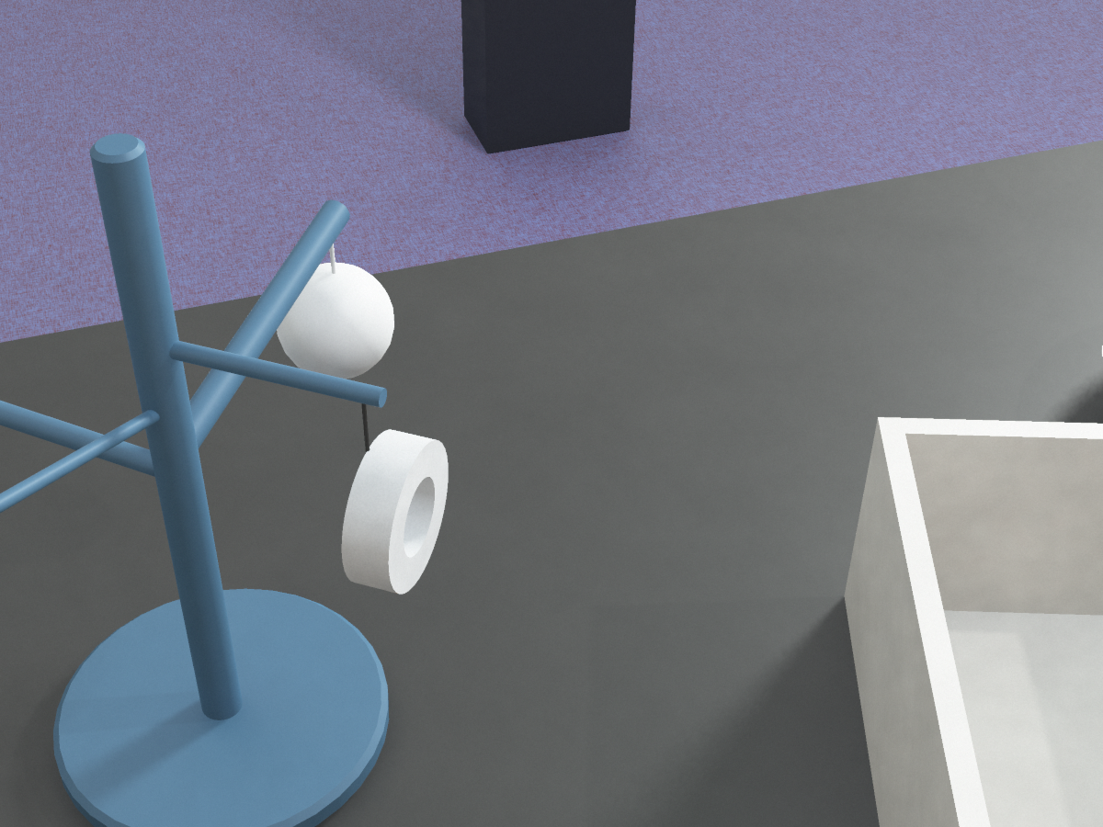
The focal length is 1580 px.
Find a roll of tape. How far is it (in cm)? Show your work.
Location: (387, 508)
Edges: (375, 587), (413, 434)
Span in pixels = sqrt((413 - 375)^2 + (587 - 434)^2) = 158 px
Actual span ≈ 5.9 cm
Distance = focal length * actual span / span in pixels = 1580 * 5.9 / 158 = 59.0 cm
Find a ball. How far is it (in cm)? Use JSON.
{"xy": [338, 322], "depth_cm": 73.7}
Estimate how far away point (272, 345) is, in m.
0.97
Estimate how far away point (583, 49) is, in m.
2.78
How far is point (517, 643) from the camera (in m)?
0.79
